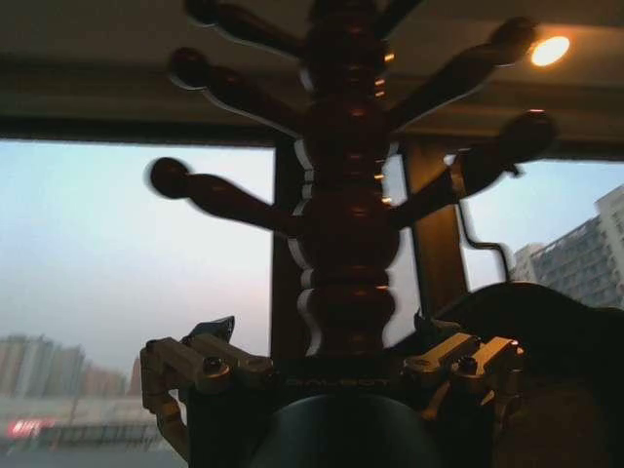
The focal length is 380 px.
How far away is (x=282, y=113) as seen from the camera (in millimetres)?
300

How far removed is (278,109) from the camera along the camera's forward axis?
300 millimetres

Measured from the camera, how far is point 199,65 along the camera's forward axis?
0.910 ft

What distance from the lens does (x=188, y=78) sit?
281 millimetres

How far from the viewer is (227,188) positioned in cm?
26.0

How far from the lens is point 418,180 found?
1.409 meters
